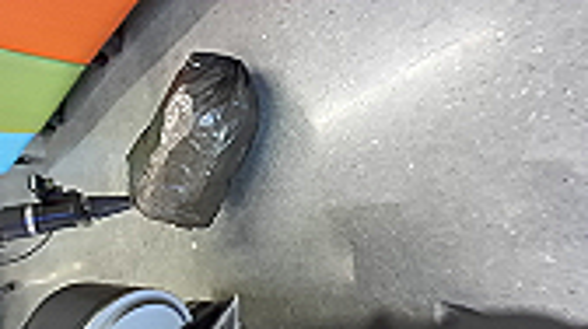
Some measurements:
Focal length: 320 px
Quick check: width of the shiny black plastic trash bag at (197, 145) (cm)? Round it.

18

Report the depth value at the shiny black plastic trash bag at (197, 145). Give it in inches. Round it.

23

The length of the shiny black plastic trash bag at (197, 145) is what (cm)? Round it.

35

